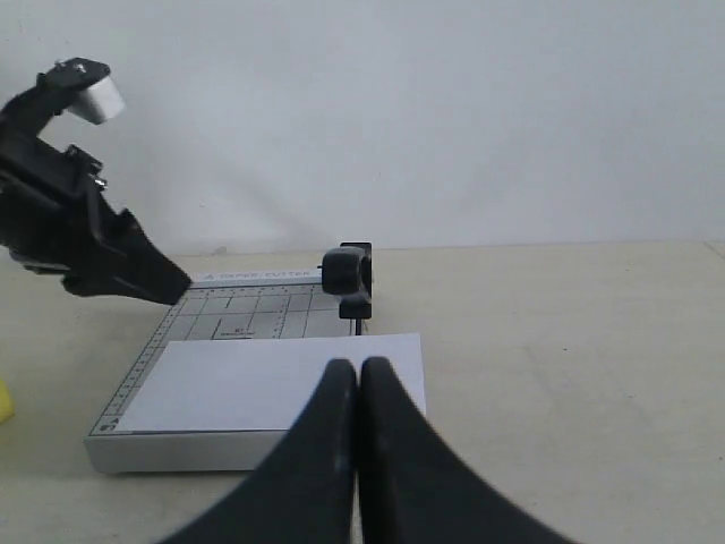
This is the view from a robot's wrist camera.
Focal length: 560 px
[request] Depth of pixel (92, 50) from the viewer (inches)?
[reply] 24.2 inches, roughly.
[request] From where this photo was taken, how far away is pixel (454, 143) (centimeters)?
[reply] Roughly 63.4 centimeters.
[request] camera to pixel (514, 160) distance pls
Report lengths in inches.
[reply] Estimated at 25.2 inches.
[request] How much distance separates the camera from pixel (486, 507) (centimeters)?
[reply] Its depth is about 6.7 centimeters.
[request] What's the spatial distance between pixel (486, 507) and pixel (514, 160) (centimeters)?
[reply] It comes to 60.9 centimeters.
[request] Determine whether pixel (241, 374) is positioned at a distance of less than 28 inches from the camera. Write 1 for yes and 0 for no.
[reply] 1
